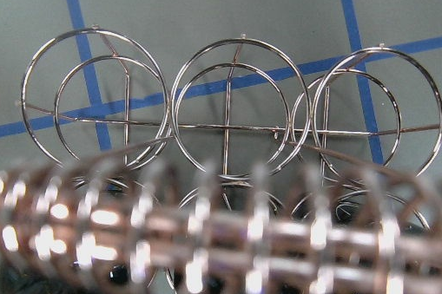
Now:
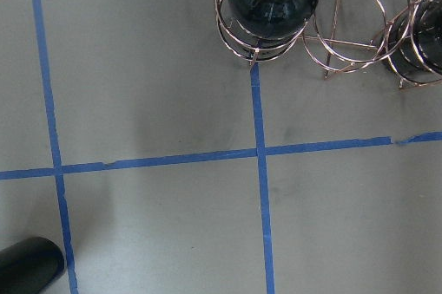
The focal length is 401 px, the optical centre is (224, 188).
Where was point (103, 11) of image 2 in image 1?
out of view
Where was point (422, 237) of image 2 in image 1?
out of view
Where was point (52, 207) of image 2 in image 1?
out of view
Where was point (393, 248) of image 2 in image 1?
out of view
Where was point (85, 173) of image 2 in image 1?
out of view
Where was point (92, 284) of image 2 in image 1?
out of view
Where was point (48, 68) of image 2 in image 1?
out of view
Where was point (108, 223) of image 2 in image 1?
out of view
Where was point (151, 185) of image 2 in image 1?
out of view
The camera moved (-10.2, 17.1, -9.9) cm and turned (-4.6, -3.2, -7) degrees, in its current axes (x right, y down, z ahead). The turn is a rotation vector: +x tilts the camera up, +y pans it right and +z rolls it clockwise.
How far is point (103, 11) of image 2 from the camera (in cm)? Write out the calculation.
In image 1: out of view, so can't triangulate
Depth ≈ 45.5 cm
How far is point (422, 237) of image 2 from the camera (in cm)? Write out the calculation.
In image 1: out of view, so can't triangulate
Depth ≈ 48.6 cm
